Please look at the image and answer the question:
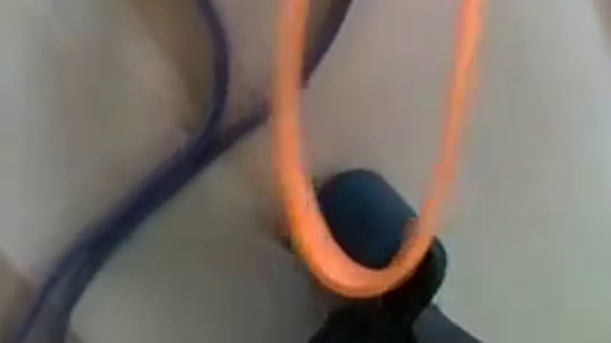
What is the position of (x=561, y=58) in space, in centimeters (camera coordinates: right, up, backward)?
(3.4, 1.5, -9.9)

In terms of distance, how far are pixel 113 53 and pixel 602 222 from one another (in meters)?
0.074

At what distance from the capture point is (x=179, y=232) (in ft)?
0.346

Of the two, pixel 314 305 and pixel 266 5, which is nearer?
pixel 266 5

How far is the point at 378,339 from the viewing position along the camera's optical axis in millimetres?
92

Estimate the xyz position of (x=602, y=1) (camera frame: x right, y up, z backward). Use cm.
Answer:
(3.9, 2.2, -9.6)

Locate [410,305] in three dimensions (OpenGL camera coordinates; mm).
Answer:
(14, -18, -100)

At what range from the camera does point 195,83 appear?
3.79 inches

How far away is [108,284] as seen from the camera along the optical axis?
10.8 cm

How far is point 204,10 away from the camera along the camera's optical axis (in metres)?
0.092

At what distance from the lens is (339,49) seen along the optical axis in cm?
9.5

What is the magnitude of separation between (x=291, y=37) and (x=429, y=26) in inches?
0.69

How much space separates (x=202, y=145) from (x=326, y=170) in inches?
0.67

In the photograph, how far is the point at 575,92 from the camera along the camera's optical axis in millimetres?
102

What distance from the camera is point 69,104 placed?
9.6 cm

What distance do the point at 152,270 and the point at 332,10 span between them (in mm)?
45

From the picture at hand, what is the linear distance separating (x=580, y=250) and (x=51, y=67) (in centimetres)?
8.0

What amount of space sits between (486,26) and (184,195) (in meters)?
0.046

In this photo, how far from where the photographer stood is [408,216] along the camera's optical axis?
10.2cm
